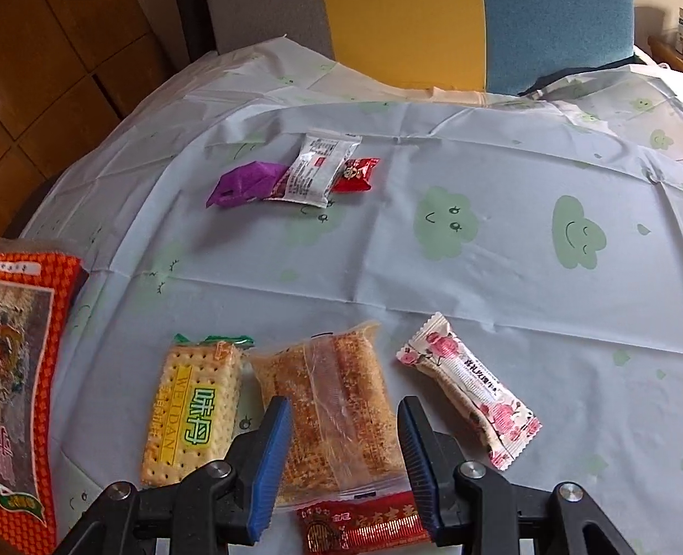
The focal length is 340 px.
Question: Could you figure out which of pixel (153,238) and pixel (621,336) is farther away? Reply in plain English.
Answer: Comparing pixel (621,336) and pixel (153,238), the more distant object is pixel (153,238).

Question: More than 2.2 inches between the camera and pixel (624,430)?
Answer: yes

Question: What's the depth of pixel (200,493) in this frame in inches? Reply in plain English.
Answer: The camera depth at pixel (200,493) is 2.5 inches.

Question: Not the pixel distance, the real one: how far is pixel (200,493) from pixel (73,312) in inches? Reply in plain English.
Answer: The actual distance between pixel (200,493) and pixel (73,312) is close to 11.8 inches.

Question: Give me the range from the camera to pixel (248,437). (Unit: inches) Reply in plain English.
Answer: The camera is separated from pixel (248,437) by 3.5 inches.

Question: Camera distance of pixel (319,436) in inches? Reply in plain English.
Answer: From the lens, pixel (319,436) is about 5.6 inches away.

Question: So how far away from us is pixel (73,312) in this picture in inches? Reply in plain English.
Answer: Pixel (73,312) is at a depth of 10.1 inches.

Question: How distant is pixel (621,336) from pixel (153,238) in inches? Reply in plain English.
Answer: The distance of pixel (153,238) from pixel (621,336) is about 14.8 inches.

